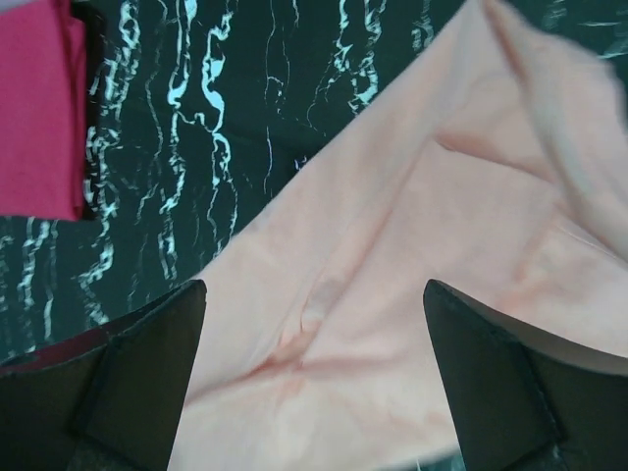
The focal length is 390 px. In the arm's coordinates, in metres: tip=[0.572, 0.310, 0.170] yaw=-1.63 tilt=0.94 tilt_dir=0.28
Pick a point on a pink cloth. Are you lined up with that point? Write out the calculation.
Pink cloth: at (42, 39)
Spot straight below the gripper: (395, 266)
Offset right in the picture ~ -0.350 m
Offset up in the picture ~ 0.223 m
Picture right, in the arm's axes = (cos(yaw), sin(yaw)) = (cos(-1.63), sin(-1.63)) = (-0.059, -0.998)
Picture up, in the arm's axes = (-sin(yaw), cos(yaw)) = (0.998, -0.059)
Move = offset right * picture right + offset up * picture up = -0.350 * (-0.059, -0.998) + 0.223 * (0.998, -0.059) = (0.243, 0.336) m
Goal = tip + move = (0.572, 0.310) + (0.243, 0.336) = (0.815, 0.646) m
Length of the move = sqrt(0.243**2 + 0.336**2) = 0.415 m
Lined up (within 0.02 m)? 0.415 >= 0.02, so no
